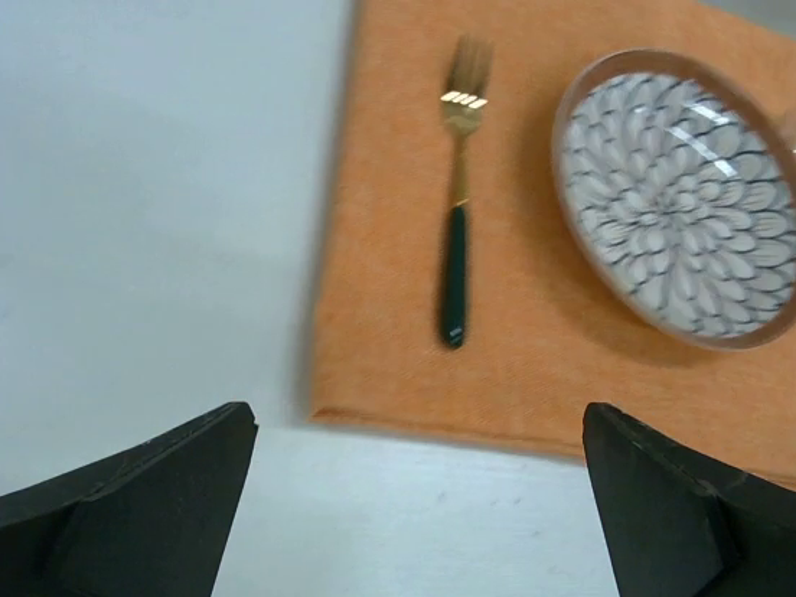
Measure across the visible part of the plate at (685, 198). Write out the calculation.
True size ~ 20.0 cm
Opposite edges: (597, 63), (774, 337)
Apparent size = sqrt((774 - 597)**2 + (337 - 63)**2) = 326 px
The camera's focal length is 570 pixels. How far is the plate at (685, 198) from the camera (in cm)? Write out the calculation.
Distance = focal length * true size / apparent size = 570 * 20.0 / 326 = 35.0 cm
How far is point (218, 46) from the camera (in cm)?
30.5
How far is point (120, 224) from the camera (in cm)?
26.6
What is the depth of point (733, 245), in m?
0.39
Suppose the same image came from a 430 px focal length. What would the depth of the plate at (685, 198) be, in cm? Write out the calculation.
Distance = focal length * true size / apparent size = 430 * 20.0 / 326 = 26.4 cm
